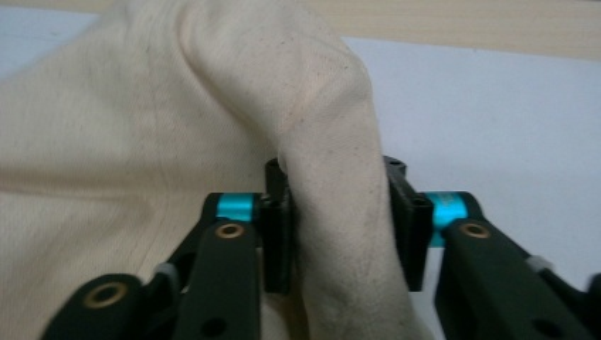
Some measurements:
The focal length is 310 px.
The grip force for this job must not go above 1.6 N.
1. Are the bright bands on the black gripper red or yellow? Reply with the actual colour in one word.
Turquoise
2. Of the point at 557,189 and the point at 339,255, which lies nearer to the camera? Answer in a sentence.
For the point at 557,189 versus the point at 339,255, closer to the camera is the point at 339,255.
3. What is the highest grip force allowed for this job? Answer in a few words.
1.6 N
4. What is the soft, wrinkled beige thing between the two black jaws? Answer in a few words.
A piece of cloth
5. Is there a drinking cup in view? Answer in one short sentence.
No, there is no drinking cup in view.
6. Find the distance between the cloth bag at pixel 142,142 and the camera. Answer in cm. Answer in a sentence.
The scene depth at the cloth bag at pixel 142,142 is 12.5cm.
